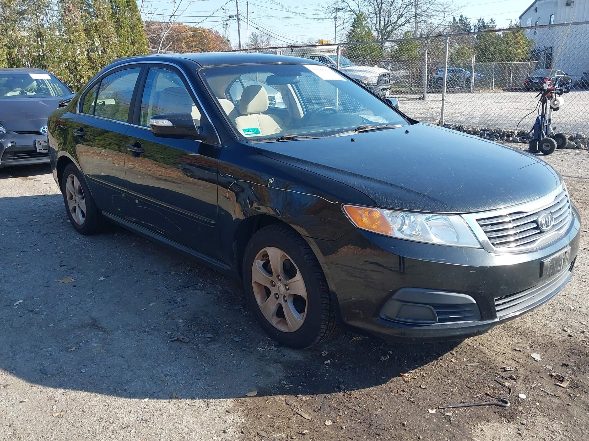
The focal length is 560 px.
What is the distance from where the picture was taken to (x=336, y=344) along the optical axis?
3.58 meters

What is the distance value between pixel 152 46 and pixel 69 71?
15.2 m

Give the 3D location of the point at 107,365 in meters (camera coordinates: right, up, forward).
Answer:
(-1.13, -0.88, 3.40)

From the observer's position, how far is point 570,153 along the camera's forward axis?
9681mm

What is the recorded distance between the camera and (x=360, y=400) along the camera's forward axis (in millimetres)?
2991

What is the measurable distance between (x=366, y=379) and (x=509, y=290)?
937 mm

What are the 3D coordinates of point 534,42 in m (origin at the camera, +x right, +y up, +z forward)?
(7.26, 5.39, 16.87)

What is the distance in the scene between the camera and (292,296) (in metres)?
3.34

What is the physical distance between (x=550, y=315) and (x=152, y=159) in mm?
3104

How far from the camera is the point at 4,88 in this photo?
9829mm

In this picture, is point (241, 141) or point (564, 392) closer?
point (564, 392)

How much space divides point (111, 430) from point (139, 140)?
240 centimetres

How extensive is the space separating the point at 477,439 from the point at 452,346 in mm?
907

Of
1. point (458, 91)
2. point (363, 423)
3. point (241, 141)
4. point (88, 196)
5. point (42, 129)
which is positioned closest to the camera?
point (363, 423)

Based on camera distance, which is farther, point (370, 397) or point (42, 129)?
point (42, 129)

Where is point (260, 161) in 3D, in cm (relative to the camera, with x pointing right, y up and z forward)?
(-21, 36, 345)

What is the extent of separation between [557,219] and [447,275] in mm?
936

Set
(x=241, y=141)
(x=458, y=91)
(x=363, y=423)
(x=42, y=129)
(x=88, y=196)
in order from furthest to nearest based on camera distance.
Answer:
(x=458, y=91), (x=42, y=129), (x=88, y=196), (x=241, y=141), (x=363, y=423)

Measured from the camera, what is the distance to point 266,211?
3.33 metres

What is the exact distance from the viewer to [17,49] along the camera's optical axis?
1485 cm

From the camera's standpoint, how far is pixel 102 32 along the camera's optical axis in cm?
1629

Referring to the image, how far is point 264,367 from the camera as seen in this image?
3.32 meters

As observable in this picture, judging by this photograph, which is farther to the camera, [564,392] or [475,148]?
[475,148]
